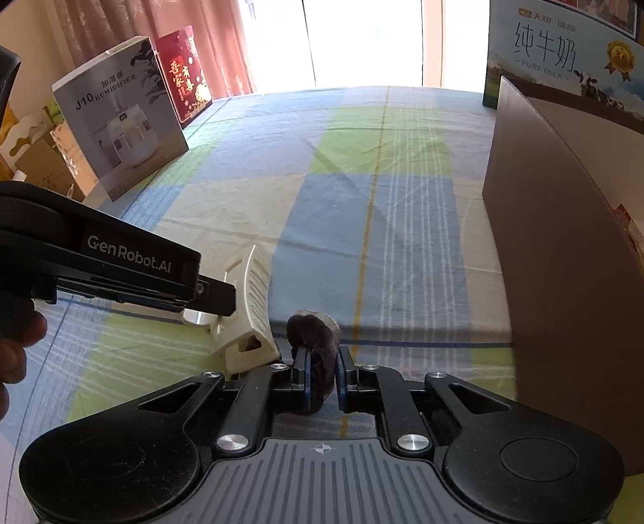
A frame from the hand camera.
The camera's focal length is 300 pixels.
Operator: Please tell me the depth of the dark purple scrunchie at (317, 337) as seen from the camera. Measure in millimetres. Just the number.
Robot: 126
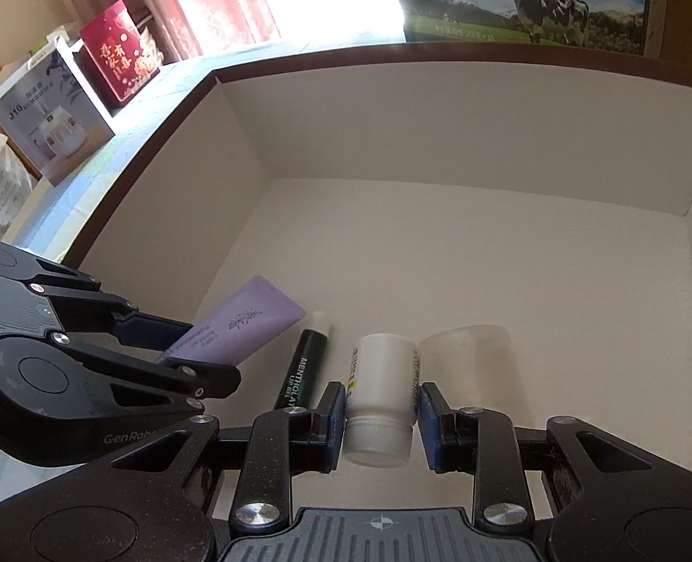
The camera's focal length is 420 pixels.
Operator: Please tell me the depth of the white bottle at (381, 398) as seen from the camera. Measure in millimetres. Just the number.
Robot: 126
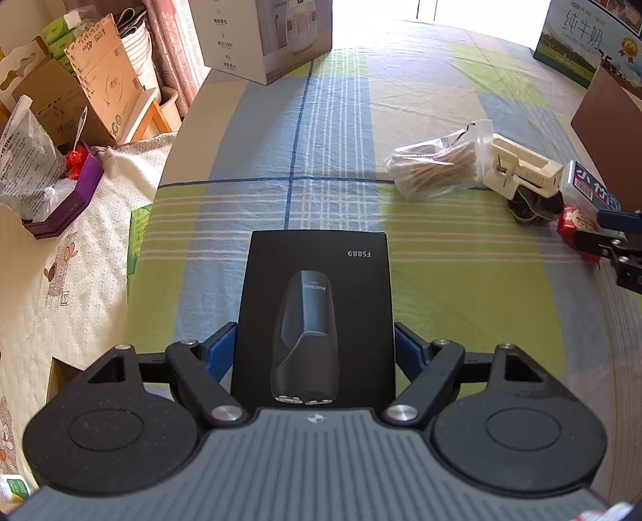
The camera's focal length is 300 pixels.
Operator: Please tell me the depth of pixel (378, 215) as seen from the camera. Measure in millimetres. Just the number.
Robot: 229
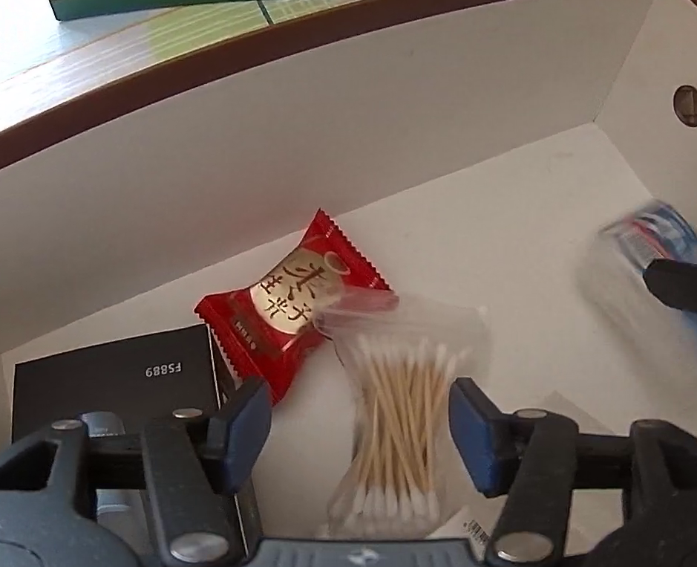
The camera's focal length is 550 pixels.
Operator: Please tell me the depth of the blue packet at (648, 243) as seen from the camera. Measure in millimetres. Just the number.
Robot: 218
